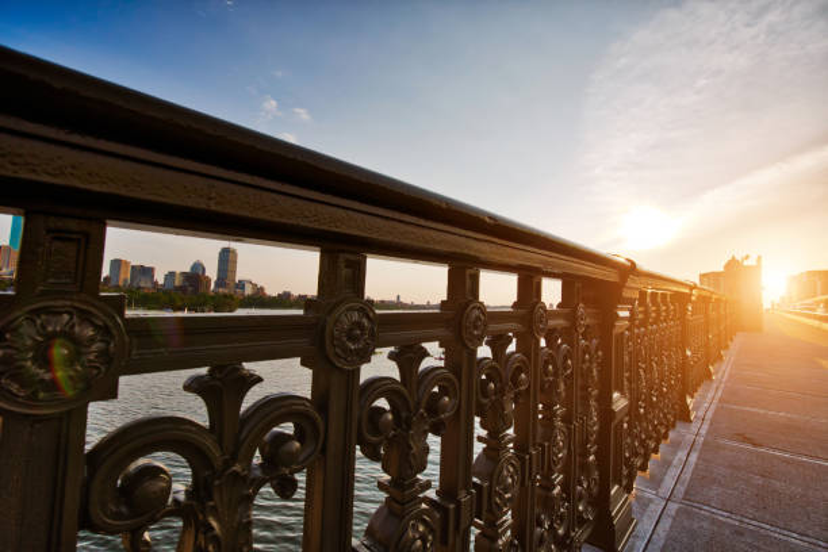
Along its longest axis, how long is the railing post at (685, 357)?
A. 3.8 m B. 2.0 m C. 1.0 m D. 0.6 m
C.
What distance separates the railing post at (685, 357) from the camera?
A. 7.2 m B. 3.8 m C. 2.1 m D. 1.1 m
B.
